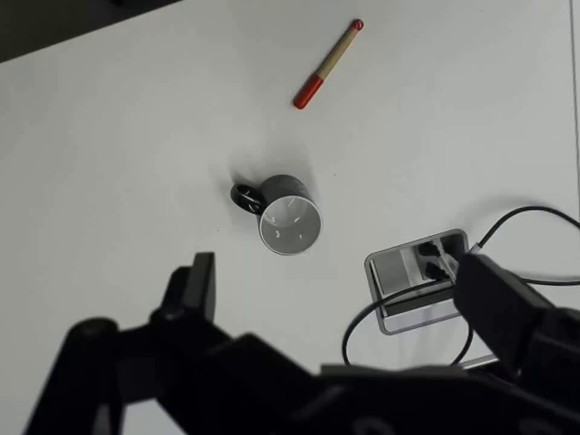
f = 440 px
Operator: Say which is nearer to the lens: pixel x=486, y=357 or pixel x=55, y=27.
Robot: pixel x=486, y=357
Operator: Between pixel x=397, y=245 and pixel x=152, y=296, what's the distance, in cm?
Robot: about 39.3 cm
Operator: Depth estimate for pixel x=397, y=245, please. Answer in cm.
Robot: about 70.6 cm
